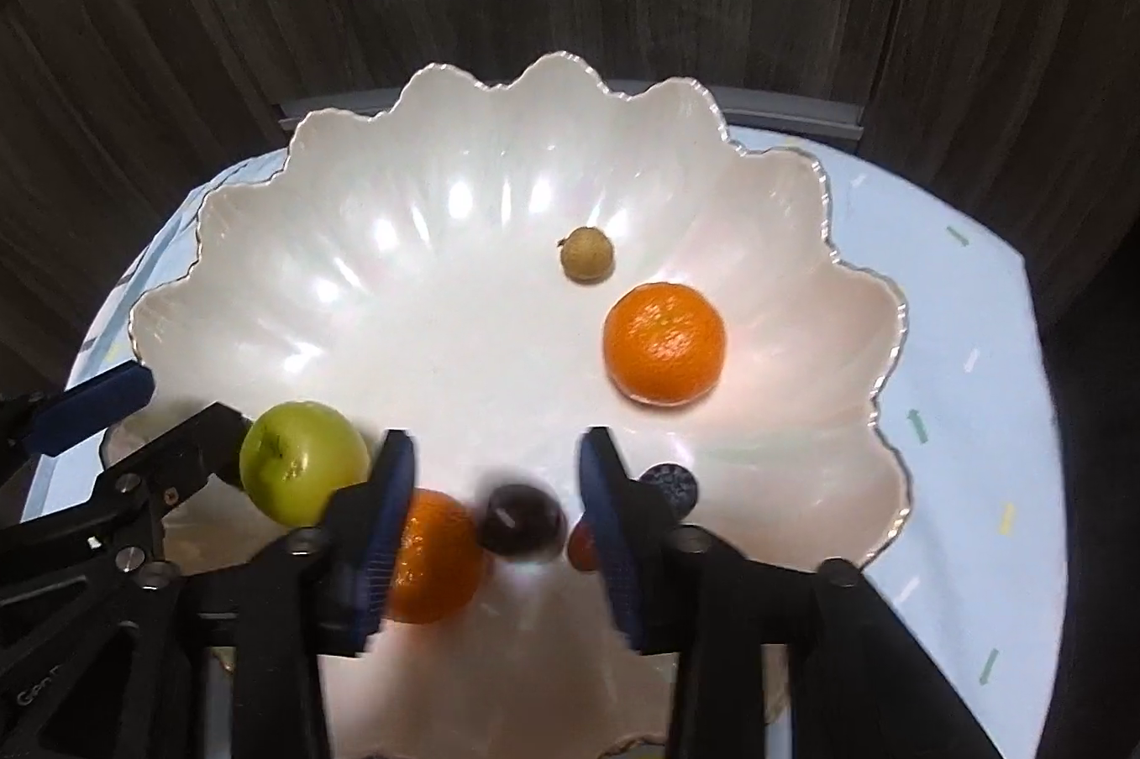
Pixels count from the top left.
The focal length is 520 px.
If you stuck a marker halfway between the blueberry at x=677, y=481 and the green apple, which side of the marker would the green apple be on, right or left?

left

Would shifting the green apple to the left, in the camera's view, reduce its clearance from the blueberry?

no

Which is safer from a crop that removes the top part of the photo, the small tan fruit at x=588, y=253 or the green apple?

the green apple

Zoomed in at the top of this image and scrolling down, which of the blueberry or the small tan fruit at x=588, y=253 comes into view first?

the small tan fruit

